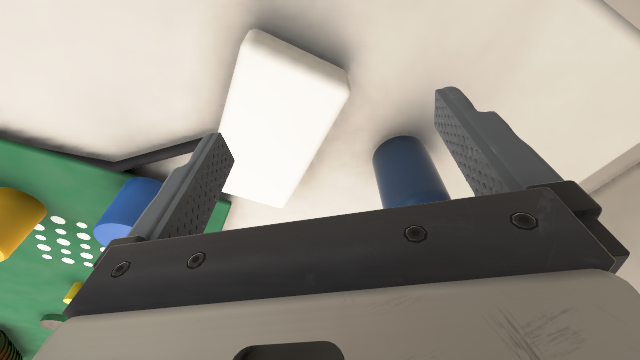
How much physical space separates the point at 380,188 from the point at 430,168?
49mm

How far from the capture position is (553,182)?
0.247 feet

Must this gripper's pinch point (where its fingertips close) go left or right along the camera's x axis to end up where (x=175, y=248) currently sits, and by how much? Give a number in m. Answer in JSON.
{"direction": "left", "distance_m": 0.039}

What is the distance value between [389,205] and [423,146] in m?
0.082

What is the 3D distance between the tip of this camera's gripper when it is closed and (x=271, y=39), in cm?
11.1

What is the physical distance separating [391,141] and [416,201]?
3.22 inches

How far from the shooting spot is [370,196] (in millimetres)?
361

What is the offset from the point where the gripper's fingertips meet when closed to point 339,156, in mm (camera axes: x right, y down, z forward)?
(19, 1, 165)

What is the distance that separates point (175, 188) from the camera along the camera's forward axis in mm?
117

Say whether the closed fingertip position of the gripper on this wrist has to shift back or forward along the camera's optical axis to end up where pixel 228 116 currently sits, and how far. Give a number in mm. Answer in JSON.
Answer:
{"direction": "forward", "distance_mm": 85}

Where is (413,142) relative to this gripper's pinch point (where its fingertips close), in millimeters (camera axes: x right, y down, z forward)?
(91, -10, 135)

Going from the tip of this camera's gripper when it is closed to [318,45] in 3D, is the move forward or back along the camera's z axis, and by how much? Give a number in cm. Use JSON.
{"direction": "forward", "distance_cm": 8.5}

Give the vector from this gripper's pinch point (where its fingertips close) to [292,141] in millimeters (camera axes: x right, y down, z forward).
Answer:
(-27, -7, 102)

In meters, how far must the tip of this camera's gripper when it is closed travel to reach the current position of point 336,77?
0.089

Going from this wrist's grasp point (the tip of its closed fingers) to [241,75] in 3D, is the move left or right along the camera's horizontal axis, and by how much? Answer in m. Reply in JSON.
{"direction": "left", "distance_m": 0.061}

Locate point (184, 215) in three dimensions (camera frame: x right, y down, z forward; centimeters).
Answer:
(-5.4, 1.4, 11.3)

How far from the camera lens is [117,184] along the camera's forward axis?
317 millimetres

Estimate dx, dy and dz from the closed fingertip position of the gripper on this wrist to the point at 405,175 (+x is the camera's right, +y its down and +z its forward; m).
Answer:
(0.073, 0.023, 0.102)

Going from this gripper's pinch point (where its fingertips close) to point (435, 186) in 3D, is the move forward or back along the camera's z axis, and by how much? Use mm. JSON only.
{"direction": "forward", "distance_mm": 90}

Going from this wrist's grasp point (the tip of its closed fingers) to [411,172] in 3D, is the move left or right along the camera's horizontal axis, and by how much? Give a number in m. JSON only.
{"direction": "right", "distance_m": 0.079}
